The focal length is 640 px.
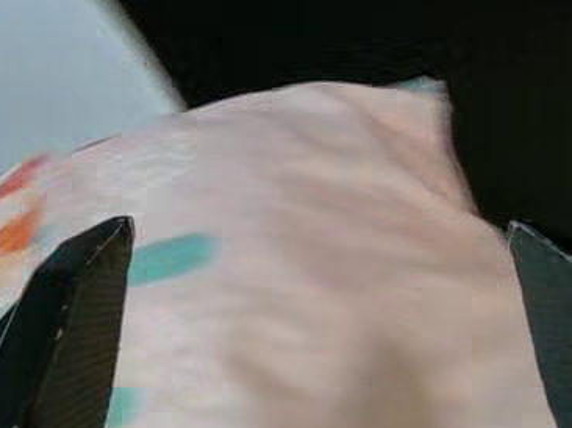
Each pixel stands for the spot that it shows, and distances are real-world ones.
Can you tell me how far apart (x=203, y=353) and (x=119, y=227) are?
90 millimetres

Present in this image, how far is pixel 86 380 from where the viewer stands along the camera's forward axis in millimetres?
86

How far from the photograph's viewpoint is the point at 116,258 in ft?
0.333

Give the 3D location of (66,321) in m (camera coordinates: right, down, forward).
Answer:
(-0.027, 0.013, 0.080)

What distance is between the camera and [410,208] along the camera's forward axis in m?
0.260

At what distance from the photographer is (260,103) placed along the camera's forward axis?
1.051 feet

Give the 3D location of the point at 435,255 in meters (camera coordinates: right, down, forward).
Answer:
(0.055, 0.015, 0.236)

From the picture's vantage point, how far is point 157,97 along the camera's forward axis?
1.659 ft

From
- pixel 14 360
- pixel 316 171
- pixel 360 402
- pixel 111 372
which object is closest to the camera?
pixel 14 360

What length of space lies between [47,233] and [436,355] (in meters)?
0.177

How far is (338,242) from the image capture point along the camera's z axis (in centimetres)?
23.3

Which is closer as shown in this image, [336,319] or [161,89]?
[336,319]

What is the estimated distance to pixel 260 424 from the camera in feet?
0.557

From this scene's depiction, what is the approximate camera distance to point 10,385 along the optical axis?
0.071 meters

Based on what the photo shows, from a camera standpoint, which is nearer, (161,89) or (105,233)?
(105,233)

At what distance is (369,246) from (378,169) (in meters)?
0.052

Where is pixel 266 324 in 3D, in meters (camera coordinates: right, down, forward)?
(-0.006, 0.033, 0.198)

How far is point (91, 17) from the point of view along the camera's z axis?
45.9 cm

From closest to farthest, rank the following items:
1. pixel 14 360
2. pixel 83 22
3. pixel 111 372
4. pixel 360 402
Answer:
1. pixel 14 360
2. pixel 111 372
3. pixel 360 402
4. pixel 83 22

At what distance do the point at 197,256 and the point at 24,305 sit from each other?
0.143 metres

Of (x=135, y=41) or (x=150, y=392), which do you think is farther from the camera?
(x=135, y=41)

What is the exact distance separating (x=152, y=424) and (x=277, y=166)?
0.126 metres

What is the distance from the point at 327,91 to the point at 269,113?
1.33 inches
